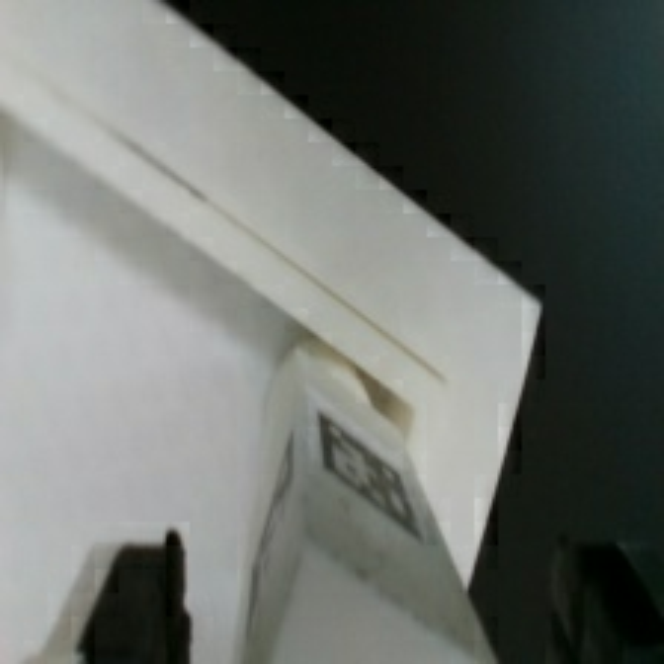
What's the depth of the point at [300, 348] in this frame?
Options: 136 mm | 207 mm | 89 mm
136 mm
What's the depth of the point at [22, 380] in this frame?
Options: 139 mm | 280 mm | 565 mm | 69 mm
139 mm
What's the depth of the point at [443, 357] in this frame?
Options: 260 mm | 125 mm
125 mm
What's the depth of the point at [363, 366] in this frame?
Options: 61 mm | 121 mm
121 mm
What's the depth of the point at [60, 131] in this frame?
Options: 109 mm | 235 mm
109 mm
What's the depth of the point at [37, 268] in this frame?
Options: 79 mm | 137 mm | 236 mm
137 mm
